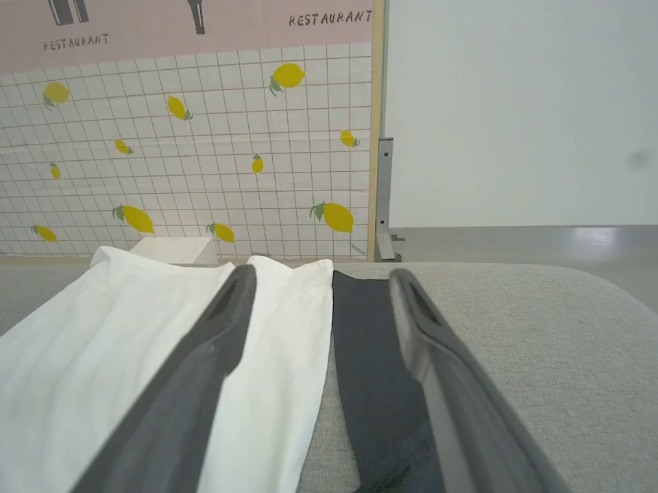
Q1. I'd like to know how much farther point 266,401 is than point 218,355 from where the camera is. Answer in mm. Digits only.
A1. 185

Q2. How far is point 50,238 from me, looking through this camera (mm)? Digits only.
A2. 1041

Q3. the depth at point 21,246 (mm)? Digits only.
A3. 1068

Q4. Verify: point 483,89 has smaller depth from the camera than point 383,47. (Y/N)
A4. N

